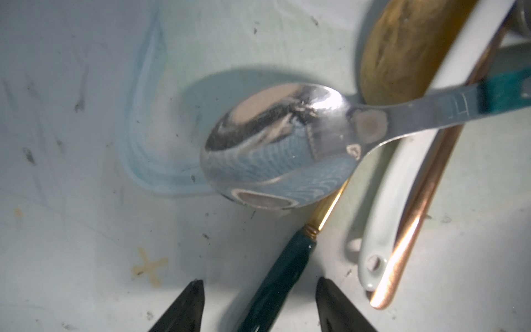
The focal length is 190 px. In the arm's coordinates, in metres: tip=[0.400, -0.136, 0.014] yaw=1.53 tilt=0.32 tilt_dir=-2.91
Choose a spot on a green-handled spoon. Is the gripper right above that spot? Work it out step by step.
Green-handled spoon: pixel (293, 256)
Spot straight below the gripper: (261, 277)
Offset right in the picture ≈ 0.015 m
Offset up in the picture ≈ 0.013 m
Picture right, in the arm's axes = (cos(yaw), sin(yaw)) = (cos(1.53), sin(1.53)) = (0.041, 0.999)
Picture up, in the arm's axes = (-sin(yaw), cos(yaw)) = (-0.999, 0.041)
Move = offset right * picture right + offset up * picture up = 0.015 * (0.041, 0.999) + 0.013 * (-0.999, 0.041) = (-0.012, 0.016) m
Target = tip + move = (0.400, -0.136) + (-0.012, 0.016) = (0.388, -0.120) m
Length of the move = sqrt((-0.012)^2 + 0.016^2) = 0.02000 m
Lined up (within 0.02 m)? 0.02000 >= 0.02, so no
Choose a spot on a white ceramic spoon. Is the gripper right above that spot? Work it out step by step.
White ceramic spoon: pixel (384, 206)
Spot straight below the gripper: (261, 277)
Offset right in the picture ≈ 0.054 m
Offset up in the picture ≈ 0.038 m
Picture right, in the arm's axes = (cos(yaw), sin(yaw)) = (cos(1.53), sin(1.53)) = (0.041, 0.999)
Picture up, in the arm's axes = (-sin(yaw), cos(yaw)) = (-0.999, 0.041)
Move = offset right * picture right + offset up * picture up = 0.054 * (0.041, 0.999) + 0.038 * (-0.999, 0.041) = (-0.036, 0.056) m
Target = tip + move = (0.400, -0.136) + (-0.036, 0.056) = (0.364, -0.080) m
Length of the move = sqrt((-0.036)^2 + 0.056^2) = 0.067 m
Lined up (within 0.02 m)? 0.067 >= 0.02, so no
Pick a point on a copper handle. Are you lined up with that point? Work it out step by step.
Copper handle: pixel (416, 215)
Spot straight below the gripper: (261, 277)
Offset right in the picture ≈ 0.068 m
Offset up in the picture ≈ 0.035 m
Picture right, in the arm's axes = (cos(yaw), sin(yaw)) = (cos(1.53), sin(1.53)) = (0.041, 0.999)
Picture up, in the arm's axes = (-sin(yaw), cos(yaw)) = (-0.999, 0.041)
Move = offset right * picture right + offset up * picture up = 0.068 * (0.041, 0.999) + 0.035 * (-0.999, 0.041) = (-0.032, 0.069) m
Target = tip + move = (0.400, -0.136) + (-0.032, 0.069) = (0.368, -0.067) m
Length of the move = sqrt((-0.032)^2 + 0.069^2) = 0.076 m
Lined up (within 0.02 m)? 0.076 >= 0.02, so no
